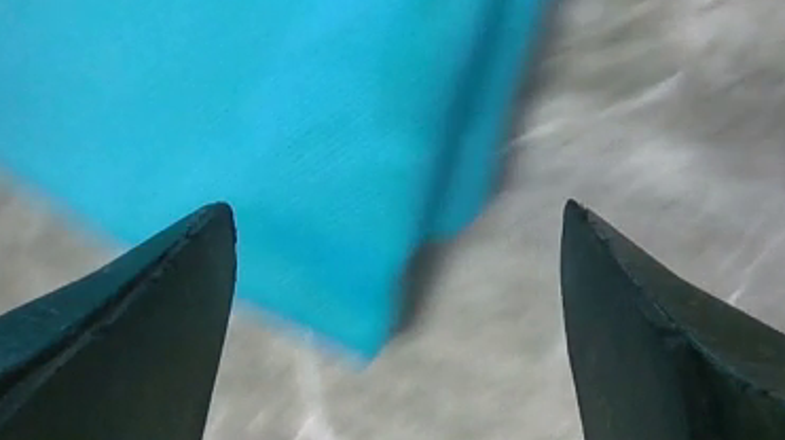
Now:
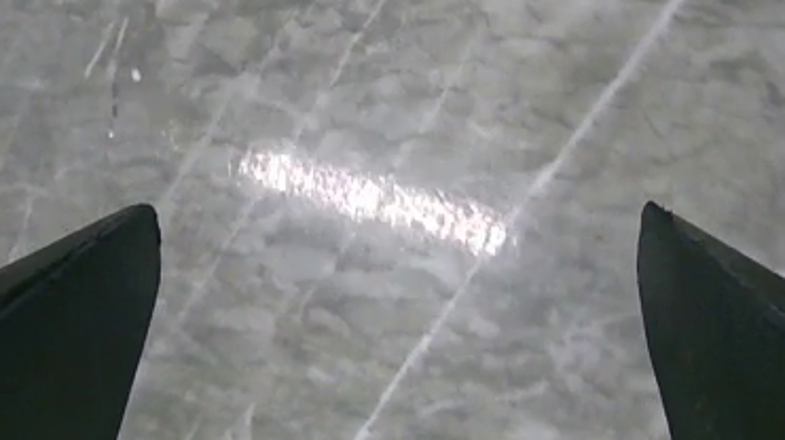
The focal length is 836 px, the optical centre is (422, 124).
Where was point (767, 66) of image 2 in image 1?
out of view
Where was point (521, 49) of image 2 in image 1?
out of view
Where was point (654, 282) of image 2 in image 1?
on the gripper
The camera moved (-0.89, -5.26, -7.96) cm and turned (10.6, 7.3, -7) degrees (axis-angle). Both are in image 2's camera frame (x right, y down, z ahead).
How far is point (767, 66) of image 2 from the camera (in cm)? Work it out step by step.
Match in image 1: out of view, so can't triangulate
Depth ≈ 23.0 cm
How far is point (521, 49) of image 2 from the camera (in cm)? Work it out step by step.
Match in image 1: out of view, so can't triangulate
Depth ≈ 25.2 cm
